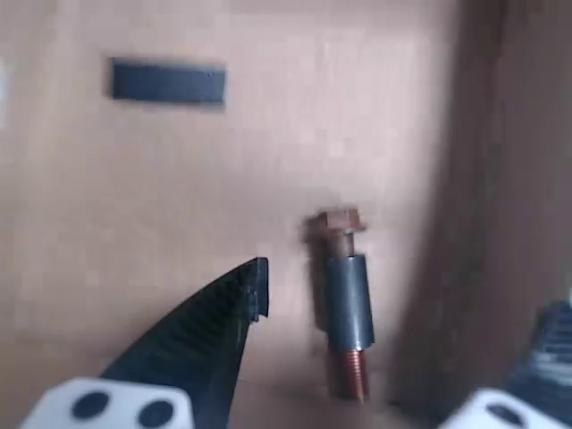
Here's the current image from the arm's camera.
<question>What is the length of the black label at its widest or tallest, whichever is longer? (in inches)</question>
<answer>2.0 in.</answer>
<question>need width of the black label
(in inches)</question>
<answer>0.7 in.</answer>
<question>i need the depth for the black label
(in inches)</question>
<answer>6.8 in.</answer>
